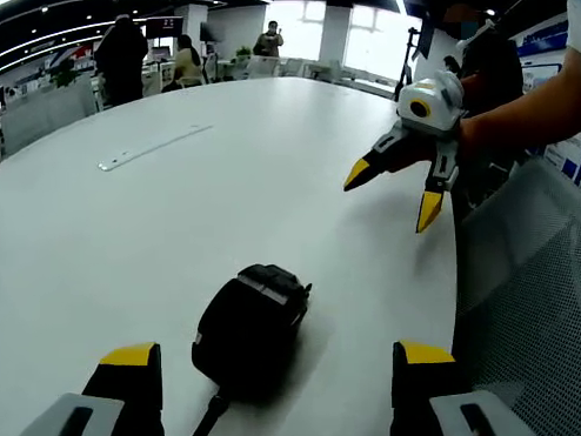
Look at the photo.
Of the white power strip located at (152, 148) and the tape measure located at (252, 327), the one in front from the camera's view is the tape measure.
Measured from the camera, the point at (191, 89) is 100.2 cm away.
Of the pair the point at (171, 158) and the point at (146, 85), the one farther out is the point at (146, 85).
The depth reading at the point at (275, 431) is 12.8 cm.
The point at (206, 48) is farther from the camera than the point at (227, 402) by 334.3 cm.
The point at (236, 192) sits 35.3 cm from the camera.
